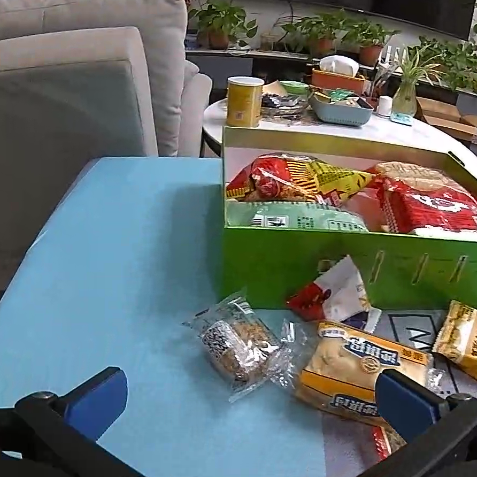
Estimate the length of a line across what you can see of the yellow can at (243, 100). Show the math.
Physical size ~ 8.1 cm
Edge pixels: (226, 100), (261, 102)
Size in the image = sqrt((261 - 226)**2 + (102 - 100)**2) = 35 px
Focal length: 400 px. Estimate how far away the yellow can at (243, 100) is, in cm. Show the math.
Depth = focal length * physical size / size in the image = 400 * 8.1 / 35 = 92.6 cm
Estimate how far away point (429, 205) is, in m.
0.32
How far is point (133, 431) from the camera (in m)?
0.21
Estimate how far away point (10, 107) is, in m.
0.42
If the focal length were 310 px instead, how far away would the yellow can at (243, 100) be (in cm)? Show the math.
Depth = focal length * physical size / size in the image = 310 * 8.1 / 35 = 71.7 cm
